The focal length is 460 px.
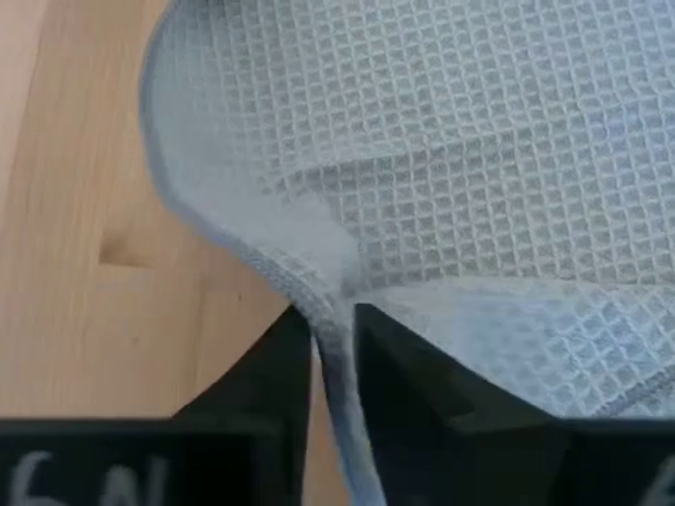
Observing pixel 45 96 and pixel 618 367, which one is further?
pixel 45 96

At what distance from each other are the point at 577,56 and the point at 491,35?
30mm

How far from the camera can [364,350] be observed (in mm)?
95

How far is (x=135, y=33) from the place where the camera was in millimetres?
196

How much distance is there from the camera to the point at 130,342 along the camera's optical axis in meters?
0.177

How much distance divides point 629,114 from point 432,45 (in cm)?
7.1

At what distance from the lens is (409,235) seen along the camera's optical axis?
0.510 ft

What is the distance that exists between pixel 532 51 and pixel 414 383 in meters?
0.148

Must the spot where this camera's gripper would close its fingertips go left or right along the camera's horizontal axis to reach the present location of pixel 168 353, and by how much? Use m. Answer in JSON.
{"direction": "left", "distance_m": 0.067}

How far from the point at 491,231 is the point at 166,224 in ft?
0.407

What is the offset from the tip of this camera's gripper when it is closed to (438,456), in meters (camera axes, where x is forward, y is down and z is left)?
(-0.046, 0.009, -0.014)

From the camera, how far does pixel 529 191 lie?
0.160 m

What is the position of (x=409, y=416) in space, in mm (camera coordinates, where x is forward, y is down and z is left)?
(73, 26, -11)

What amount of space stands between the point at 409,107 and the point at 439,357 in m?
0.110

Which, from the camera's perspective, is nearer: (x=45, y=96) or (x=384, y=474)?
(x=384, y=474)

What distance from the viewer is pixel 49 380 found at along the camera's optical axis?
0.175 m

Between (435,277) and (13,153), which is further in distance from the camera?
(13,153)

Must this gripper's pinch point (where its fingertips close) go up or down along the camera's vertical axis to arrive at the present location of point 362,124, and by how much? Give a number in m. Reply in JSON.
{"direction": "up", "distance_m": 0.064}

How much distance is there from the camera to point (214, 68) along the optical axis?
166 mm

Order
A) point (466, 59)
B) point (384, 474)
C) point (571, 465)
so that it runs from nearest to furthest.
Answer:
point (571, 465) → point (384, 474) → point (466, 59)

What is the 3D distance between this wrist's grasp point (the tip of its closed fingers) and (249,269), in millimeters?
80

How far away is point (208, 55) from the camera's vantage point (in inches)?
6.55

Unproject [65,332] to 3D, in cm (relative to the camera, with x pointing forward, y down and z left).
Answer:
(17.8, 3.3, 11.2)

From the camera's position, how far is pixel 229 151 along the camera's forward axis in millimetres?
162

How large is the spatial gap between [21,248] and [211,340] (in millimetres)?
92

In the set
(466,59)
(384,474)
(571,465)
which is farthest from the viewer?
(466,59)

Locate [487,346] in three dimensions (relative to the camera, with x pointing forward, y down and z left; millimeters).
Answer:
(146, 29, -46)
